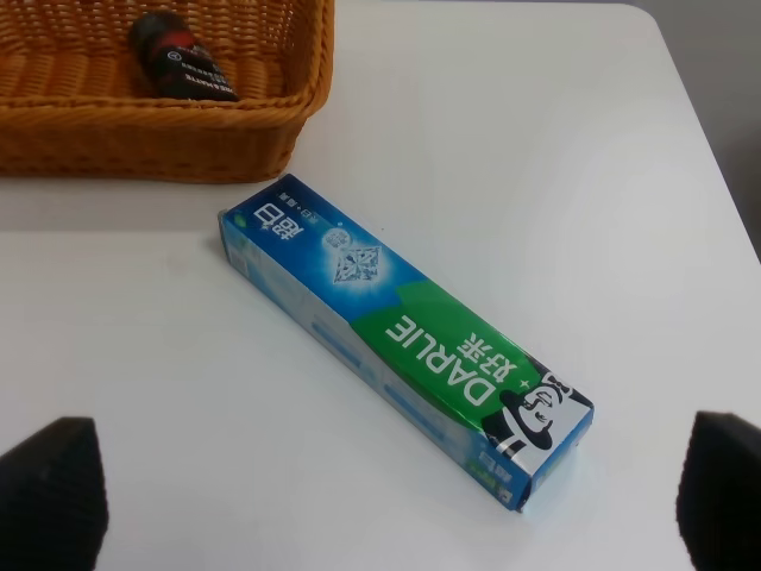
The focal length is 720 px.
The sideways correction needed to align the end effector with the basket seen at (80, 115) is 165 mm to the left.
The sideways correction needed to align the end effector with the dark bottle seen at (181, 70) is 124 mm to the left.
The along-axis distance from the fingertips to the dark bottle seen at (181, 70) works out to 404 mm.
